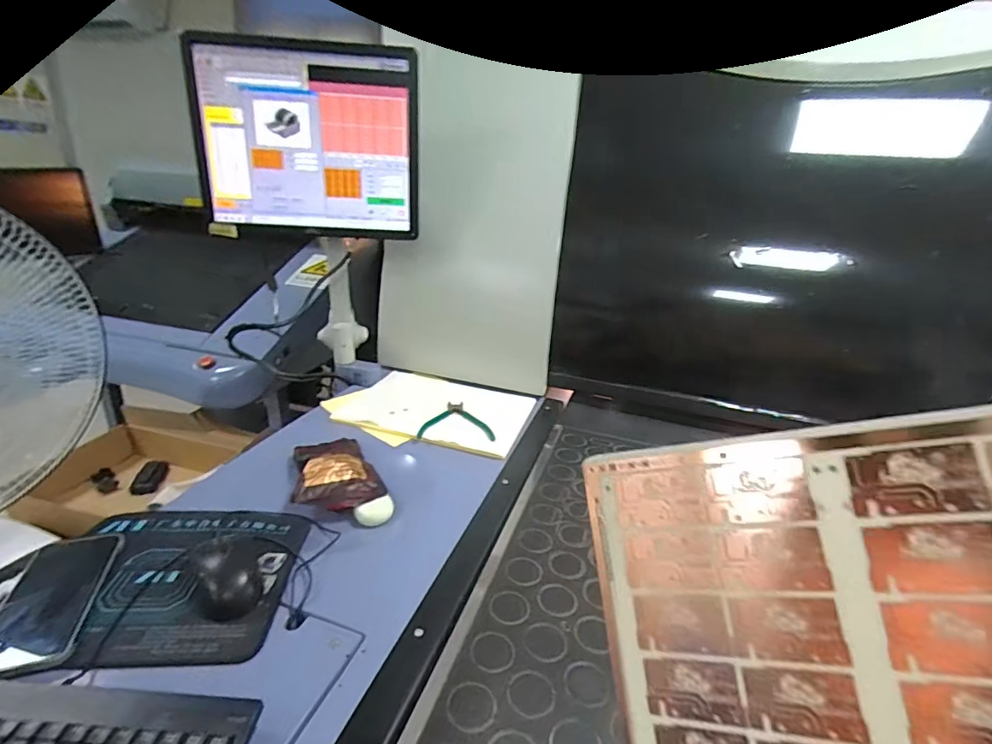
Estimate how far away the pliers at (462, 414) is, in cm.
87.1
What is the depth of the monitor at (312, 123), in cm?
85.8
